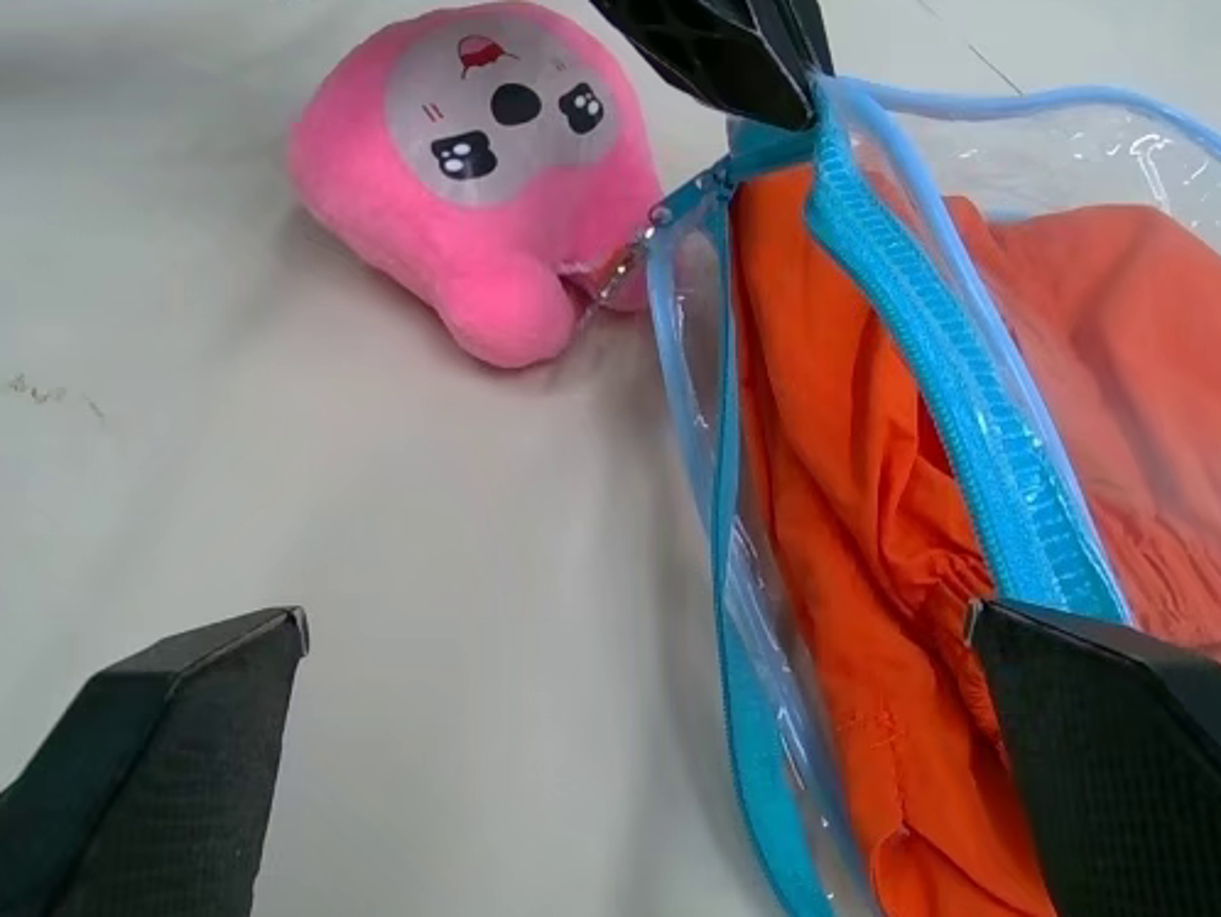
Would the pink plush charm make it through a 4cm-wide passage? Yes or no?
Answer:
No
In this picture, how far from the camera is the orange cloth @ (1141, 351)?
Answer:
About 26cm
